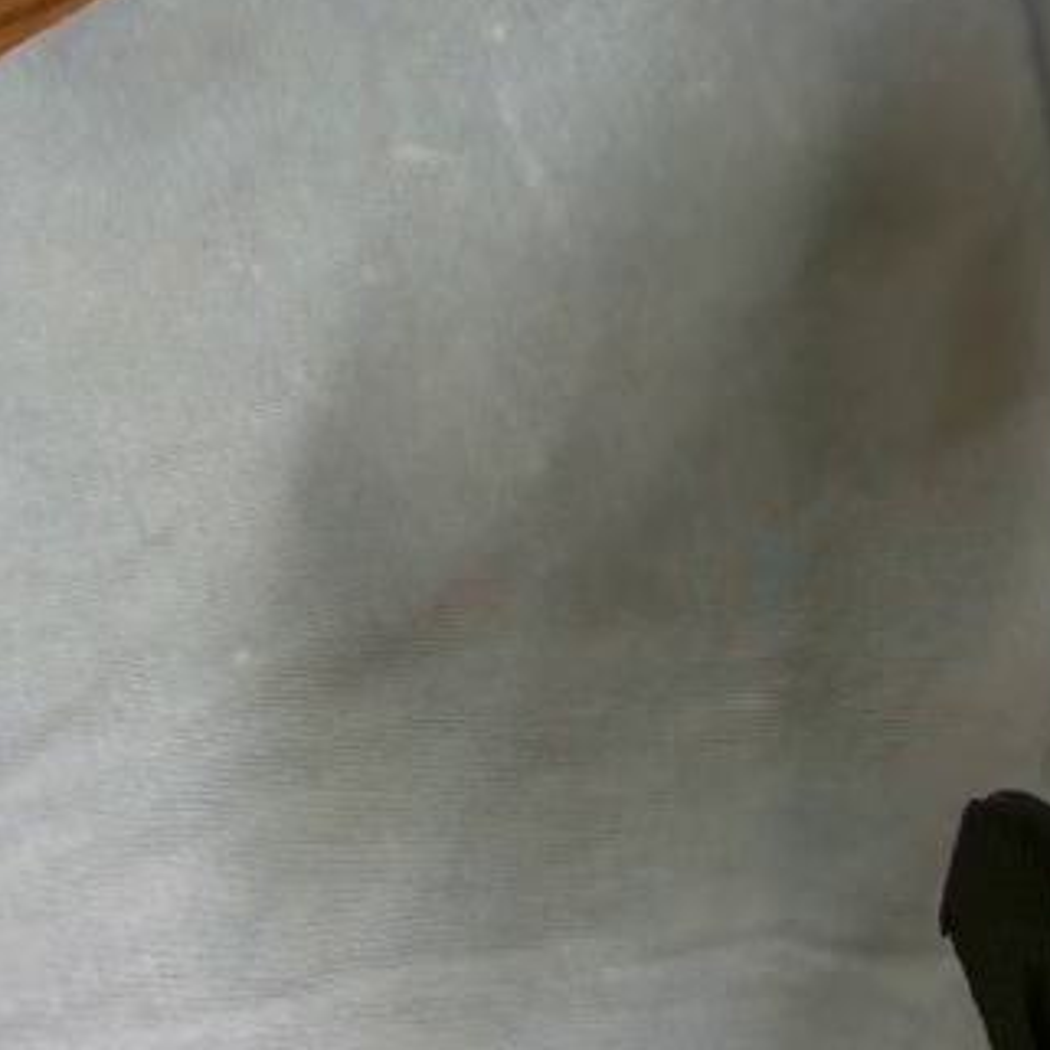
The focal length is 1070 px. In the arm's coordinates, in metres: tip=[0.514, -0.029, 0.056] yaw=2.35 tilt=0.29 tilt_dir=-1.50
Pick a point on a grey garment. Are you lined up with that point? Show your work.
Grey garment: pixel (518, 439)
Going straight down, the gripper lands at: (548, 607)
Error right in the image: about -0.004 m
Error up in the image: about 0.024 m
Image right, in the arm's axes = (cos(yaw), sin(yaw)) = (cos(2.35), sin(2.35)) = (-0.703, 0.711)
Image up, in the arm's axes = (-sin(yaw), cos(yaw)) = (-0.711, -0.703)
Move = error right * image right + error up * image up = -0.004 * (-0.703, 0.711) + 0.024 * (-0.711, -0.703) = (-0.014, -0.020) m
Goal = tip + move = (0.514, -0.029) + (-0.014, -0.020) = (0.500, -0.049) m
Length of the move = sqrt((-0.014)^2 + (-0.020)^2) = 0.024 m
Lined up (within 0.02 m)? 0.024 >= 0.02, so no
